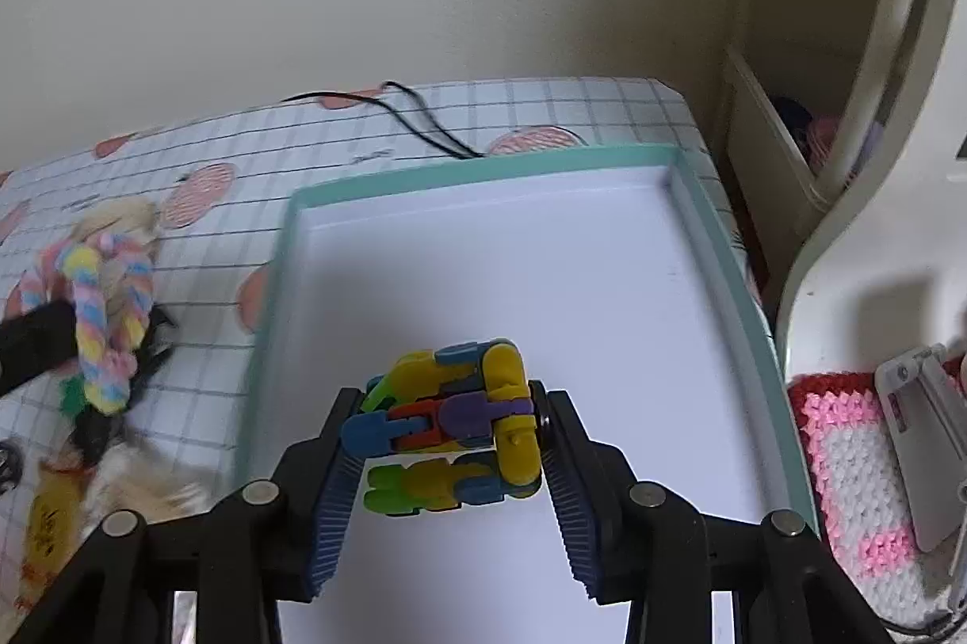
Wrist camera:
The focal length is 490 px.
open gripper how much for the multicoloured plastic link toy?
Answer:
~1.6 in
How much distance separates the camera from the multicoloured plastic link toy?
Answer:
~3.8 in
